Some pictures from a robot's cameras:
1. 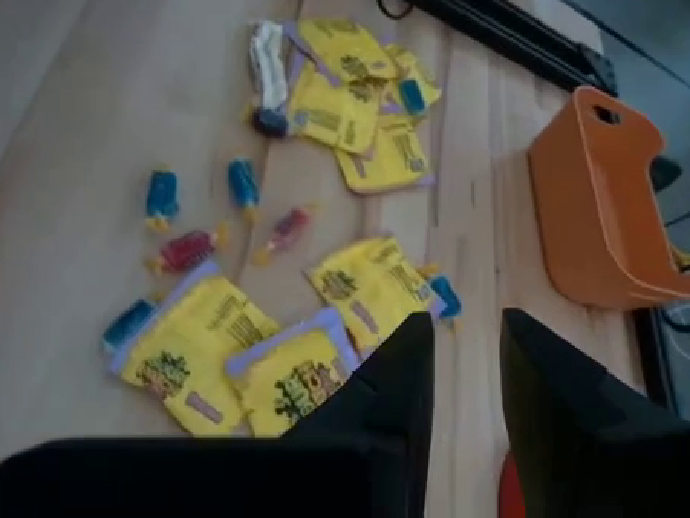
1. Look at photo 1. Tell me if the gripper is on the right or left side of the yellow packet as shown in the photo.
right
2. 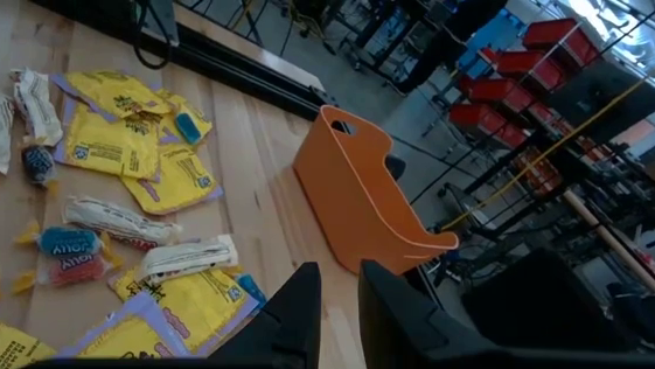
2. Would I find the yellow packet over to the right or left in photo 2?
left
